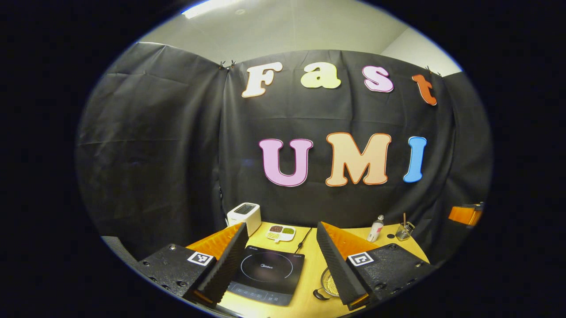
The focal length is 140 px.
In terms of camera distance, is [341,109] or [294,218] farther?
[294,218]

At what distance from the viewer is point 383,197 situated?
0.612m

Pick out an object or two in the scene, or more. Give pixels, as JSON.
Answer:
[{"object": "induction cooktop", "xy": [267, 274]}]

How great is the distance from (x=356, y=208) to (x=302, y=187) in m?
0.335

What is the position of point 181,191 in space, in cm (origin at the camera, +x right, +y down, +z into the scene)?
(-56.6, 18.3, 62.1)

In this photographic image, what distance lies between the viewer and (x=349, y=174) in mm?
649

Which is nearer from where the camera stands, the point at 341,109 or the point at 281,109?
the point at 341,109

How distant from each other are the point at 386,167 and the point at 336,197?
323 millimetres

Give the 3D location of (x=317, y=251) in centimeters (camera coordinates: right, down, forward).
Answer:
(15.7, 47.5, 52.5)

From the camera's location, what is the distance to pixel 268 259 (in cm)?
43.4

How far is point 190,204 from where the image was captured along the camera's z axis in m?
0.675

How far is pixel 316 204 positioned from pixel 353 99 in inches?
26.03

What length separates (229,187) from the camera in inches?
34.03

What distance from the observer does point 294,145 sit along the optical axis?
2.325ft

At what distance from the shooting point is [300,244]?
56.0cm

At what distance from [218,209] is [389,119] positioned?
4.070 feet

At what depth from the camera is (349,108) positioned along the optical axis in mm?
607
